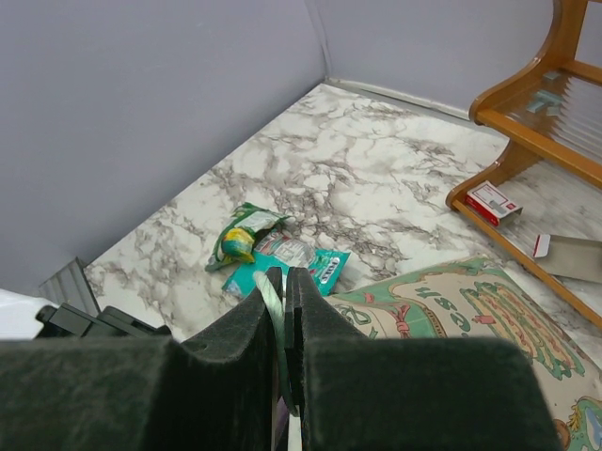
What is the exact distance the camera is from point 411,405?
3.1 cm

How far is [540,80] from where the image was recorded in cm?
44.9

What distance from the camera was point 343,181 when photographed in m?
0.680

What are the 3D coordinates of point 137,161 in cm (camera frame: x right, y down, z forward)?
(-34.6, -13.9, 77.3)

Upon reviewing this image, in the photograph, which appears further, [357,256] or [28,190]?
[28,190]

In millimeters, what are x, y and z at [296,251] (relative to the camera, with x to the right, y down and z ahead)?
(-9, 37, 563)

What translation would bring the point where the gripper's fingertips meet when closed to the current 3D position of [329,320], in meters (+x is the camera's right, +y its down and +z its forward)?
(0.013, 0.004, -0.060)

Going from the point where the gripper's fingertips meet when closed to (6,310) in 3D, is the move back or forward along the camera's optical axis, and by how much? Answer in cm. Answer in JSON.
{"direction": "forward", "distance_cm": 9.4}

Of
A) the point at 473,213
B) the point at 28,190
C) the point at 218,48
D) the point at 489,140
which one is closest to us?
the point at 473,213

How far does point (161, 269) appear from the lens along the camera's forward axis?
691 mm

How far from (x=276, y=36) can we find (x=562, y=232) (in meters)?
0.688

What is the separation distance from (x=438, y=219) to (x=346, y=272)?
162 millimetres

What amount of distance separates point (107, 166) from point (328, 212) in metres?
0.460

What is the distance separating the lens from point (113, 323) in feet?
0.868

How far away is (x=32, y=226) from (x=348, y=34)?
2.504 feet

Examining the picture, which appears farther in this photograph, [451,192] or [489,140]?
[489,140]

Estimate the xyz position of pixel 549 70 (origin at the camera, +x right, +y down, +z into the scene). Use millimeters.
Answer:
(303, -192, 449)

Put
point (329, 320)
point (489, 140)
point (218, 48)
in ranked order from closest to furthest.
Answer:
point (329, 320) < point (489, 140) < point (218, 48)

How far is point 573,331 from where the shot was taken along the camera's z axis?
0.409 metres

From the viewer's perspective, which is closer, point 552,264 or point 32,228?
point 552,264

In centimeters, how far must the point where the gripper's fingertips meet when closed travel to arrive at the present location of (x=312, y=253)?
41.4

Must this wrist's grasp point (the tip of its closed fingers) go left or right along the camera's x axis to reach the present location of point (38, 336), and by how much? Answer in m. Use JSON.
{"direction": "left", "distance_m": 0.169}

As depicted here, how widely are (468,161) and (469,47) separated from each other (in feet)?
0.615

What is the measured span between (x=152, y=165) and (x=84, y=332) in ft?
1.990

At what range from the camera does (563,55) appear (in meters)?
0.444

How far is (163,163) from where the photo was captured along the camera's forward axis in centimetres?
80.7

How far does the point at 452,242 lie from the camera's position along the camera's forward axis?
529mm
